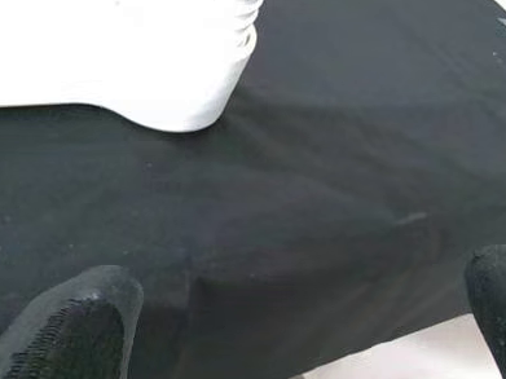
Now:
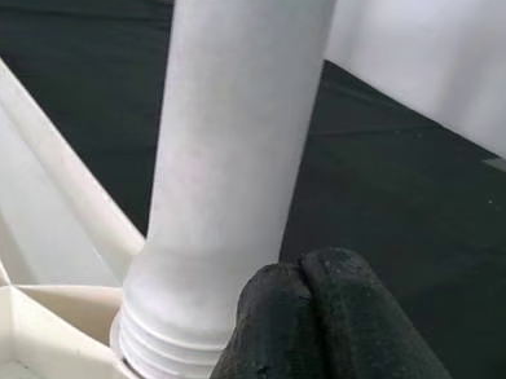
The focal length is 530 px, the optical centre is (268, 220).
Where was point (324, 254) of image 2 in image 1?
on the gripper
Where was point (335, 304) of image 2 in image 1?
on the gripper
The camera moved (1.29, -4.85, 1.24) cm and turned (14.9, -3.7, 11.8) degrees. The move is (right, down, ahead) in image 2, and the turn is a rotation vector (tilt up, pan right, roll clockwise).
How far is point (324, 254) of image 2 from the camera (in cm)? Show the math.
In image 1: it moves with the camera, so can't triangulate
Estimated depth: about 9.0 cm
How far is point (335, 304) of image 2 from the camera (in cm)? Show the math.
In image 1: it moves with the camera, so can't triangulate
Estimated depth: about 7.3 cm
